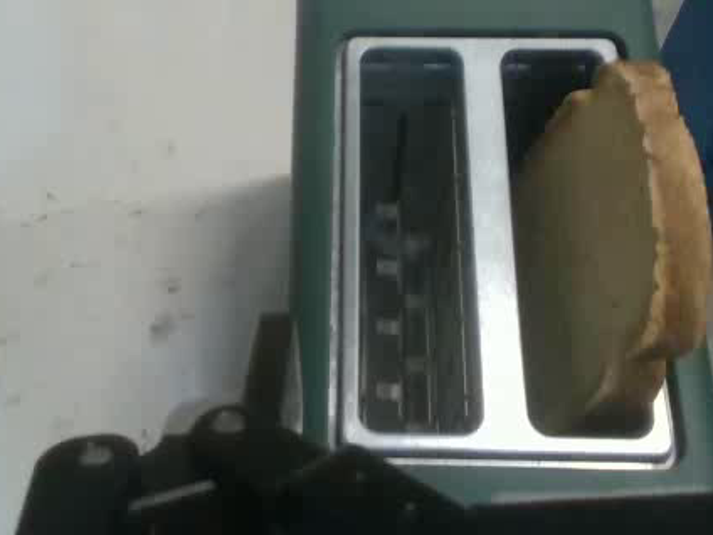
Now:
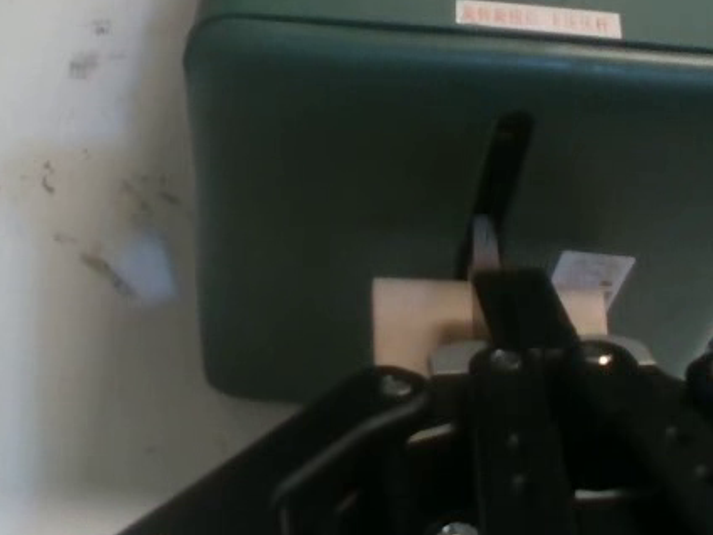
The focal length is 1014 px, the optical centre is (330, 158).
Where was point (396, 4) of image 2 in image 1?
out of view
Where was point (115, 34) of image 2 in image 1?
[183, 292]
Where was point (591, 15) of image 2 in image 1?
out of view
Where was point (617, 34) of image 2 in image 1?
out of view
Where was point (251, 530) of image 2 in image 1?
out of view
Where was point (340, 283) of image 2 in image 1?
out of view
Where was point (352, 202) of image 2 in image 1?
out of view
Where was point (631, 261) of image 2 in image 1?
out of view
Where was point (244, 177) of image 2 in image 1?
out of view
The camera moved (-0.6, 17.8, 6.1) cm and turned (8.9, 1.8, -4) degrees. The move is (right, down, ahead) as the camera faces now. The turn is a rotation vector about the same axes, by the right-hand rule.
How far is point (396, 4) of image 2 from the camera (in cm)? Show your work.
Match in image 1: out of view, so can't triangulate
Estimated depth ≈ 18.8 cm
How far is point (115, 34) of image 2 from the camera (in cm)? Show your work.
Match in image 1: (183, 292)
Lens distortion: small
Corrected for the turn = (183, 292) rotated by (-8.9, -1.8, 4) degrees = (130, 446)
Disparity in y = 446 - 34 = 412 px
Pixels from centre = 446 - 158 = 288 px
Depth = (focal length × move down - pixels from centre × move ahead) / disparity = (1014 × 17.8 - 288 × 6.1) / 412 = (18049.2 - 1756.8) / 412 = 16292.4 / 412 = 39.5 cm
